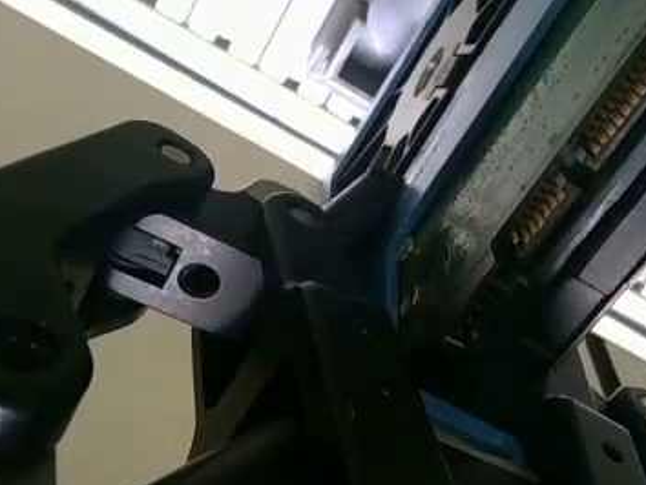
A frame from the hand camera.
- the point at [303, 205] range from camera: 12.5 cm
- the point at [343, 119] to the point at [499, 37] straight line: 27.0 cm
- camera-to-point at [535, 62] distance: 11.8 cm
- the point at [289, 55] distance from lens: 38.6 cm
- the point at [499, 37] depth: 13.3 cm
